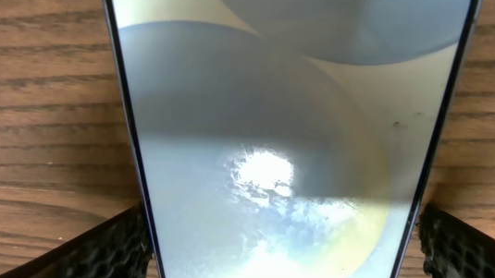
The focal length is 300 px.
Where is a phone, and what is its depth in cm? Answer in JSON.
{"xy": [290, 50], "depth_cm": 6.5}
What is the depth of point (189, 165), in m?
0.078
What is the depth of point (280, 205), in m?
0.083
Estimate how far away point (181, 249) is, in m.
0.091
